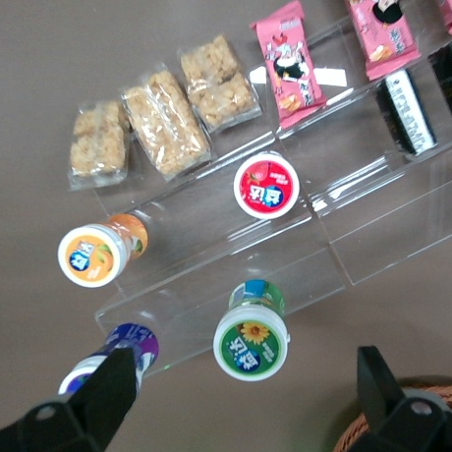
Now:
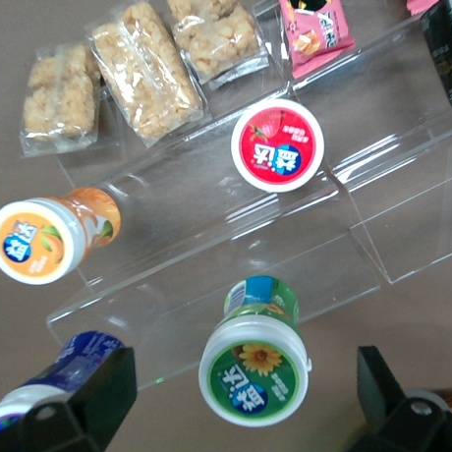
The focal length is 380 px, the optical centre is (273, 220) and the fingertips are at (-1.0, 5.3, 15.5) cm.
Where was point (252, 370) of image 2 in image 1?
[249, 341]
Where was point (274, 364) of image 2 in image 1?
[264, 336]
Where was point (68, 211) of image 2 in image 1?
[115, 233]
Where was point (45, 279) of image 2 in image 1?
[99, 283]
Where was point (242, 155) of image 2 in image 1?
[241, 194]
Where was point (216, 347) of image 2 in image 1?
[225, 325]
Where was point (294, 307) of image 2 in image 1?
[280, 301]
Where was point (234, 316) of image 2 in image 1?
[236, 306]
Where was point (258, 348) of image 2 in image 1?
[253, 325]
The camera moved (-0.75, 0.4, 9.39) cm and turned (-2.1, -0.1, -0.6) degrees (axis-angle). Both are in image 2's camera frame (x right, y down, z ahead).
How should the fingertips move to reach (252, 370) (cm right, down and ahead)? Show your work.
Same point in image 1: (249, 341)
Lens distortion: small
Corrected for the turn = (249, 341) rotated by (2.1, 0.1, 0.6) degrees = (249, 326)
Shift in y = 326 - 370 = -44 px
Pixels from centre = 326 - 220 = 106 px
Depth = (focal length * move down - pixels from centre * move ahead) / shift = (380 * 0.4 - 106 * 9.39) / (-44) = (152 - 995.34) / (-44) = -843.34 / (-44) = 19.2 cm
Right of the camera = (x - centre x) * depth / focal length = (252 - 273) * 19.2 / 380 = -1.1 cm
Down from the camera = (y - centre y) * depth / focal length = (370 - 220) * 19.2 / 380 = 7.6 cm
From the fingertips = (right, down, depth) - fingertips = (-1.1, 7.6, 19.2) - (-1.0, 5.3, 15.5) = (-0.1, 2.3, 3.7) cm
Between the fingers? no
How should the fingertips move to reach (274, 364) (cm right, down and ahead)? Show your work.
Same point in image 1: (264, 336)
Lens distortion: small
Corrected for the turn = (264, 336) rotated by (2.1, 0.1, 0.6) degrees = (264, 321)
Shift in y = 321 - 364 = -43 px
Pixels from centre = 321 - 220 = 101 px
Depth = (focal length * move down - pixels from centre * move ahead) / shift = (380 * 0.4 - 101 * 9.39) / (-43) = (152 - 948.39) / (-43) = -796.39 / (-43) = 18.5 cm
Right of the camera = (x - centre x) * depth / focal length = (274 - 273) * 18.5 / 380 = 0.0 cm
Down from the camera = (y - centre y) * depth / focal length = (364 - 220) * 18.5 / 380 = 7.0 cm
From the fingertips = (right, down, depth) - fingertips = (0.0, 7.0, 18.5) - (-1.0, 5.3, 15.5) = (1.0, 1.7, 3.0) cm
Between the fingers? no
